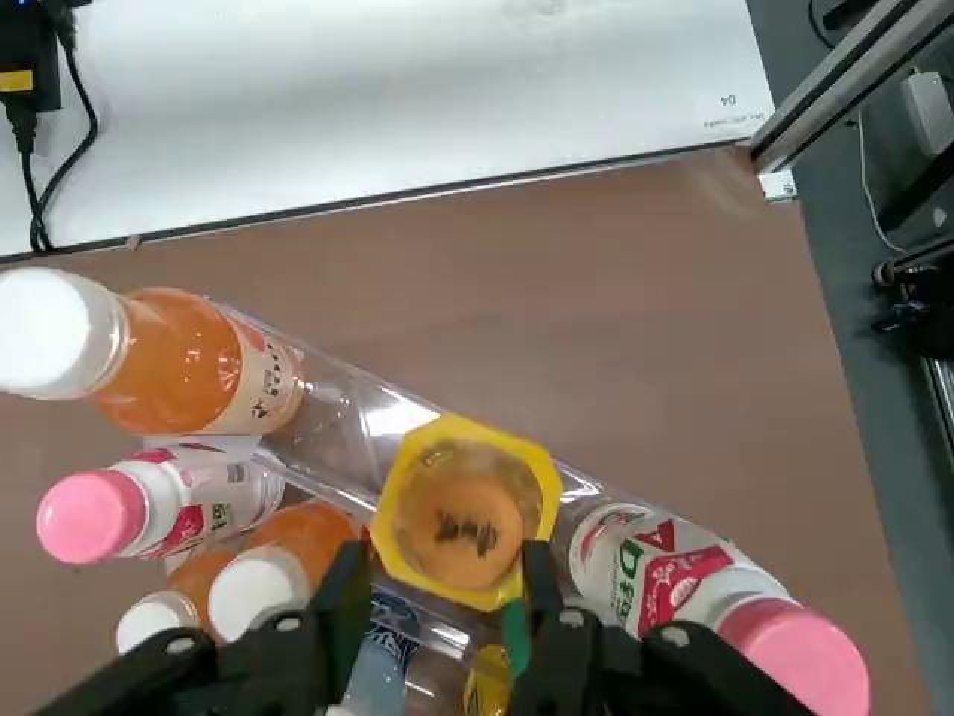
Q1. Horizontal alignment with the drink at <170, 366> requires moving which way, left or right? Answer in a sentence.
A1. Aligning the TCP with the drink at <170, 366> requires a shift to the left.

Q2. Check the wrist cam and decide if the hand goes up or down to aim at the drink at <170, 366>. Answer in a sentence.
A2. From the wrist cam's viewpoint, getting the tool on the drink at <170, 366> means going up.

Q3. Tell me how much farther the gripper must advance to line up with the drink at <170, 366>. Use centimeters. No need to be exact. Answer in a sentence.
A3. The gripper's remaining advance to be level with the drink at <170, 366> is 7cm.

